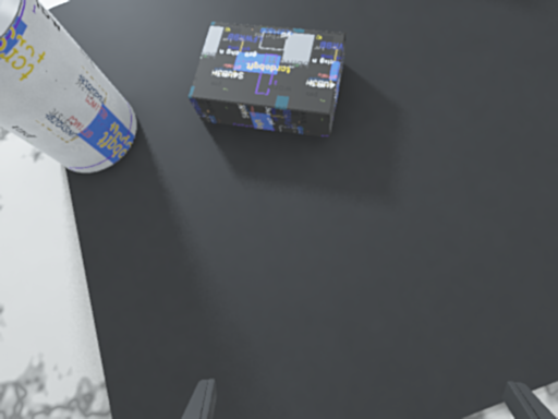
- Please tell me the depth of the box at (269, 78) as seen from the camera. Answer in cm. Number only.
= 24.8
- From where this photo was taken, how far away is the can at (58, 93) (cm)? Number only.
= 20.5
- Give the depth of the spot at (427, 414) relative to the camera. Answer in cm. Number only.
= 20.7
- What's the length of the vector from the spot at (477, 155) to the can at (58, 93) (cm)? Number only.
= 25.6
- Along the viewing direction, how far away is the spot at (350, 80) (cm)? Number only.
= 27.7
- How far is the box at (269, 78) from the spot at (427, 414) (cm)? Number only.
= 22.1
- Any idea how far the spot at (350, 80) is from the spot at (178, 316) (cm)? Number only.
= 20.4
